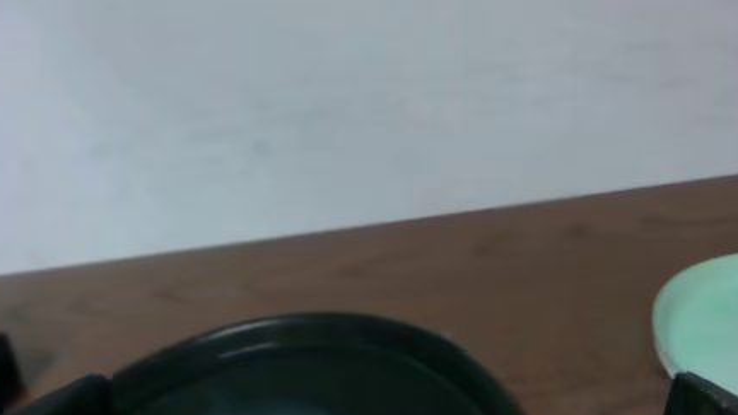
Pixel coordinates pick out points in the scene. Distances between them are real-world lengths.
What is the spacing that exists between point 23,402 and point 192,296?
17.0 cm

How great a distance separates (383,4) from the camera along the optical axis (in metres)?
0.546

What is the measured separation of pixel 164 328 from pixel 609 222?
1.438 ft

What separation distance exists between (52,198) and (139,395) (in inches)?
14.30

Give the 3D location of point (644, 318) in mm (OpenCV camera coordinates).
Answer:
(200, 80, 394)

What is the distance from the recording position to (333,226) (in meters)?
0.648

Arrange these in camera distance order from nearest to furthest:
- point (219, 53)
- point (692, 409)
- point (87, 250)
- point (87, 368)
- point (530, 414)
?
point (692, 409) → point (530, 414) → point (87, 368) → point (219, 53) → point (87, 250)

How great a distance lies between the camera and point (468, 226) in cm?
58.7

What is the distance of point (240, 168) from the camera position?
2.078 ft

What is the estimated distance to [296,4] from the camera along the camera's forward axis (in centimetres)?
55.6

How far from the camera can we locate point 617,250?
0.485 m

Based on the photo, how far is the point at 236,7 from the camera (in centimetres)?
56.4

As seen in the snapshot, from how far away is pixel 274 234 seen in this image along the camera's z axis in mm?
661

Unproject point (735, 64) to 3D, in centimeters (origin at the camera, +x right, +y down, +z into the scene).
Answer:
(35.5, -13.9, 52.7)

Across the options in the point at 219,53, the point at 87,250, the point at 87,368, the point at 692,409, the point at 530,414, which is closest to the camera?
the point at 692,409

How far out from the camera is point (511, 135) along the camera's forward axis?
0.581 metres

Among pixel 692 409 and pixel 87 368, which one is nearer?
pixel 692 409

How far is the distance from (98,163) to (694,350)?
624 mm

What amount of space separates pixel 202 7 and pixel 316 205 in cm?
23.9

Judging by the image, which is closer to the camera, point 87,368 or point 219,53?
point 87,368

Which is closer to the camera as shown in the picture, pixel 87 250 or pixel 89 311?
pixel 89 311

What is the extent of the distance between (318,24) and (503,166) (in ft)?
0.794

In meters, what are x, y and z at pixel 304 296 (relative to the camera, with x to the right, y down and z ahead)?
(-0.061, 0.085, 0.528)
